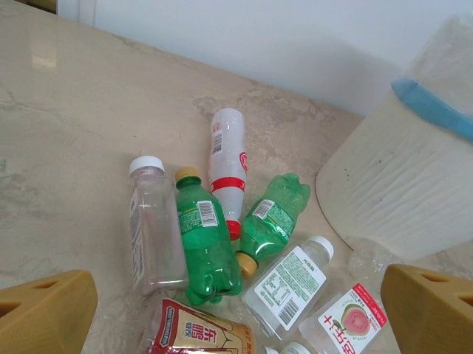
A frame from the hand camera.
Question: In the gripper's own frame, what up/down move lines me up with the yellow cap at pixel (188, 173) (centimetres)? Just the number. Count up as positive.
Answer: -8.3

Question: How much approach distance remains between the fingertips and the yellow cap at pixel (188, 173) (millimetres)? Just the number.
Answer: 251

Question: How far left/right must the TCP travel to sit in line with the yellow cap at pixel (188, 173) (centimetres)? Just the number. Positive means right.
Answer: -5.9

